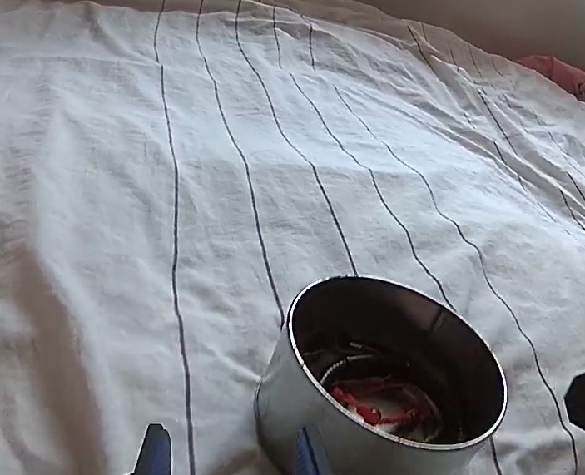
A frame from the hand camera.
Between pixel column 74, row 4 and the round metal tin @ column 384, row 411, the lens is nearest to the round metal tin @ column 384, row 411.
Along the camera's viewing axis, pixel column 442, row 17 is 42.2 inches out.
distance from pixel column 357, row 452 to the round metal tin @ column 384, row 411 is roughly 2.1 inches
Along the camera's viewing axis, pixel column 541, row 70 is 42.5 inches out.
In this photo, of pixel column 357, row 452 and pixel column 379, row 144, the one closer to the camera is pixel column 357, row 452.
